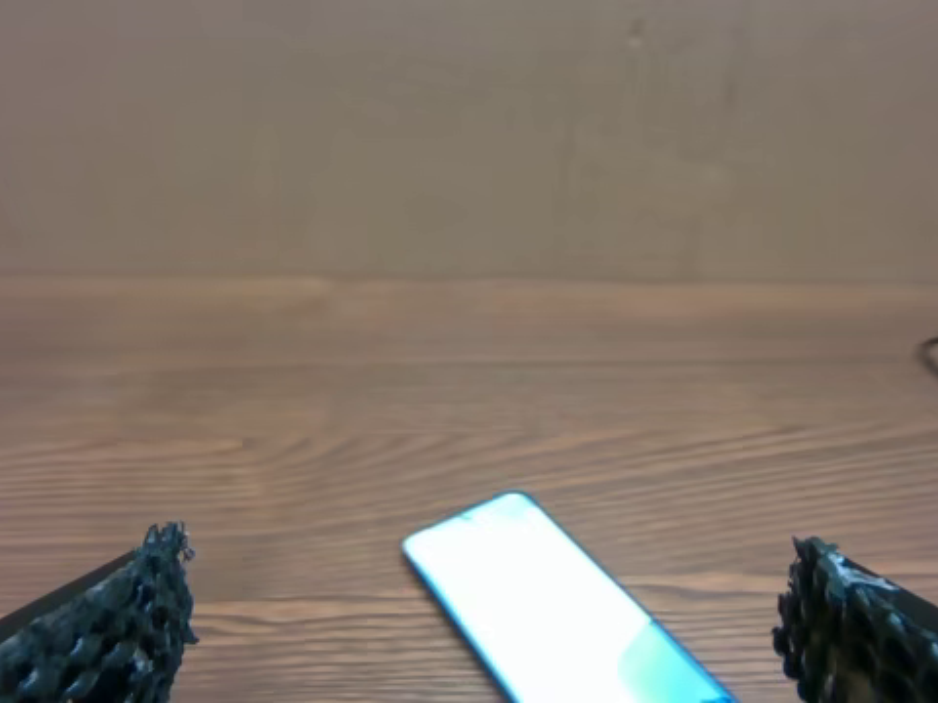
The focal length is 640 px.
Is the phone @ (559, 631) leftwards compared to the claw? Reply YES or NO.
Answer:
NO.
Distance of the phone @ (559, 631) from the lens?
Answer:
About 0.277 meters.
